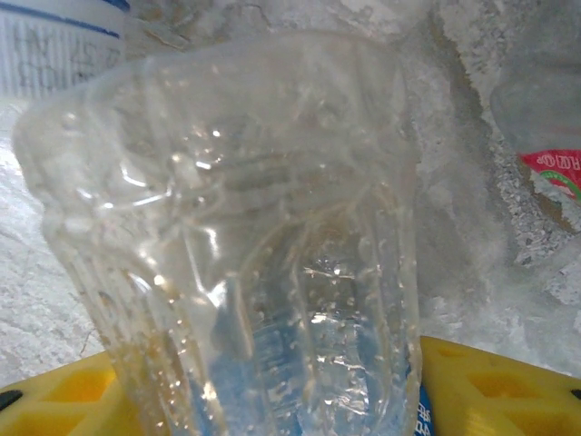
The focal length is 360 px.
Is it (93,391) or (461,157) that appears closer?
(93,391)

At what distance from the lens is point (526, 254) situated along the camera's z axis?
11.1 cm

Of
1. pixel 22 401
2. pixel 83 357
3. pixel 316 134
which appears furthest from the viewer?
pixel 83 357

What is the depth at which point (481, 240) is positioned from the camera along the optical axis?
10.8 centimetres

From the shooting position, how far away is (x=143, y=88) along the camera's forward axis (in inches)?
3.50

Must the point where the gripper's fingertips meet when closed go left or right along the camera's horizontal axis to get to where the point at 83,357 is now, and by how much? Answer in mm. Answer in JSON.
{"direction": "left", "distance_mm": 70}

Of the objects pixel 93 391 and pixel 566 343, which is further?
pixel 566 343

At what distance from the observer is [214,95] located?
0.293ft

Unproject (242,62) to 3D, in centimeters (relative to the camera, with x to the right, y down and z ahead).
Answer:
(-1.2, -3.9, 8.9)

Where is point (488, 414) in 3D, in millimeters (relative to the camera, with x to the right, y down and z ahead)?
(32, 32, 56)

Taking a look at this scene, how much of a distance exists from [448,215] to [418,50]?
0.047 meters

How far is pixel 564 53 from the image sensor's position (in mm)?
92

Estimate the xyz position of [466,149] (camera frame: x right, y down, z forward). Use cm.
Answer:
(4.9, -1.9, 9.9)

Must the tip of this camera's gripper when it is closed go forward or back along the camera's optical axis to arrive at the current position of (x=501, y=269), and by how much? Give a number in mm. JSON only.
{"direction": "forward", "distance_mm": 19}

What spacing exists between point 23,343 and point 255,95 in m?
0.108

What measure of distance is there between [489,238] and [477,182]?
1.9 cm

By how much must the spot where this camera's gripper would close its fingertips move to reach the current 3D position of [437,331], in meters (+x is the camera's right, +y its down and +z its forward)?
(0.048, 0.002, 0.025)

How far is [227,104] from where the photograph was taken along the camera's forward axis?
90 mm

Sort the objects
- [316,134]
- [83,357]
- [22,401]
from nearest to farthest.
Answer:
[22,401] < [316,134] < [83,357]

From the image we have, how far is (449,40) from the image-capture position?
9.0cm

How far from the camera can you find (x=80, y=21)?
0.279 ft

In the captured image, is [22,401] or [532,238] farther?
[532,238]

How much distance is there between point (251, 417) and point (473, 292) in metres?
0.083

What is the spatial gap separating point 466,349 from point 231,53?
9.0cm

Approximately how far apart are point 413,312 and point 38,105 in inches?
4.83

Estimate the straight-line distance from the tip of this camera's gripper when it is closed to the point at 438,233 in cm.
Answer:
5.5

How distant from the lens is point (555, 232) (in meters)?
0.109
